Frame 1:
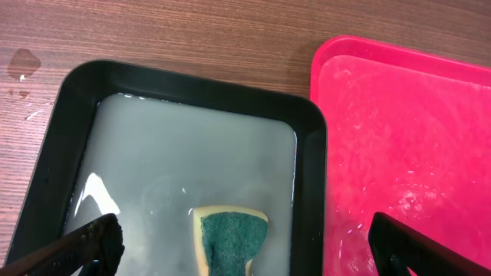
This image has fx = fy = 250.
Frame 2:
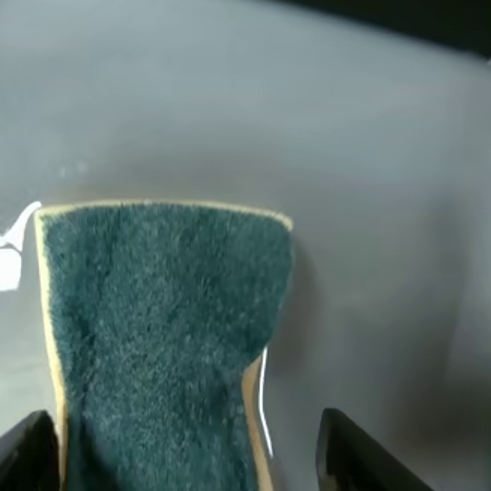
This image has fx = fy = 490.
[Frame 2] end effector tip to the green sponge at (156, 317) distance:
1.0 inches
